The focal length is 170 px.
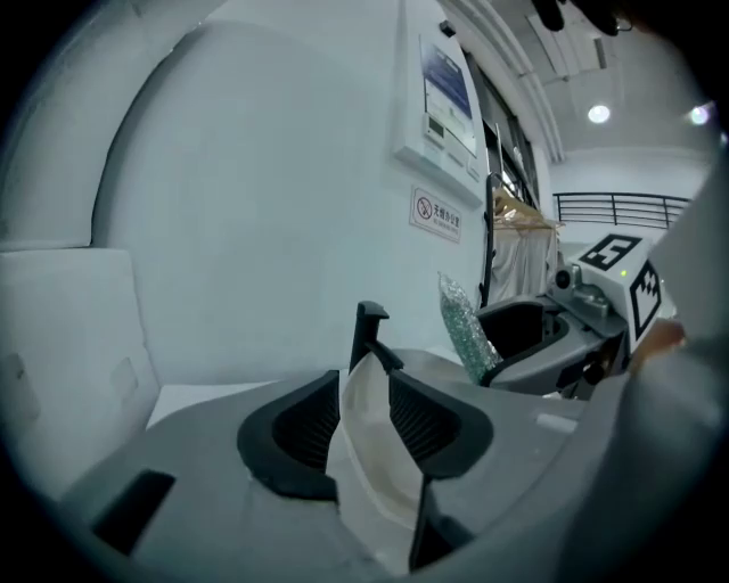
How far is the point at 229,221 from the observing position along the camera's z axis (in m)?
0.232

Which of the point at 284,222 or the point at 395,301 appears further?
the point at 395,301

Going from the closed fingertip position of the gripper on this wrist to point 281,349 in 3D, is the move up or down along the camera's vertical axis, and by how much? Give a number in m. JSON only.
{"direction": "down", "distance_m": 0.065}

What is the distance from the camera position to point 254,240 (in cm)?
26.2

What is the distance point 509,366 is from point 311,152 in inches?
16.85

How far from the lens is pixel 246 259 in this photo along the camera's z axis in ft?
0.850

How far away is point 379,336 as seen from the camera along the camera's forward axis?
1.384 ft

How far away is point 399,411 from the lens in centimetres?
9.5

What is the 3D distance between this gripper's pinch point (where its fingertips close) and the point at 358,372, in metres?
0.139

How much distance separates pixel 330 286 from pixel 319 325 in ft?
0.273

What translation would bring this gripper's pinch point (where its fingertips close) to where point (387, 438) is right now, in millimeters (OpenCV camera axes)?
(25, 165, 91)

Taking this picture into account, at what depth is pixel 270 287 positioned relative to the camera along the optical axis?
288 millimetres

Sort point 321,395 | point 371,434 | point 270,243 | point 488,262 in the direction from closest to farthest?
point 321,395 < point 371,434 < point 270,243 < point 488,262

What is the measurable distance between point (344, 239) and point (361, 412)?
31.8cm

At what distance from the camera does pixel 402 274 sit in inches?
17.18

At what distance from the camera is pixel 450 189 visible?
49.7 centimetres

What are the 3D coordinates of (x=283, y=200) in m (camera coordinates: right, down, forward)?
(-0.148, -0.160, 0.276)

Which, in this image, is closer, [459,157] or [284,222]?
[284,222]

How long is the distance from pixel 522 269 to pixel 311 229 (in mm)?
1066

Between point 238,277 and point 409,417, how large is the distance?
311mm

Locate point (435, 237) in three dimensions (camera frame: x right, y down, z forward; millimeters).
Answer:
(215, -156, 489)

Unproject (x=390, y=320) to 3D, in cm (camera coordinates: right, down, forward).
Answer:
(6.5, 8.2, 43.2)

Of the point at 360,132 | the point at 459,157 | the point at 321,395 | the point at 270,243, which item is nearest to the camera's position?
the point at 321,395

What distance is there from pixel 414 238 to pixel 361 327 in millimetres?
298

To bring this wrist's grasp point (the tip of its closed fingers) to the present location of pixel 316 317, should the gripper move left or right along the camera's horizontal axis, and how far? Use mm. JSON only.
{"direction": "left", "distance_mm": 106}

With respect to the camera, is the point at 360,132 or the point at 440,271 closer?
the point at 360,132

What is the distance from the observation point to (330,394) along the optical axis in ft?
0.304
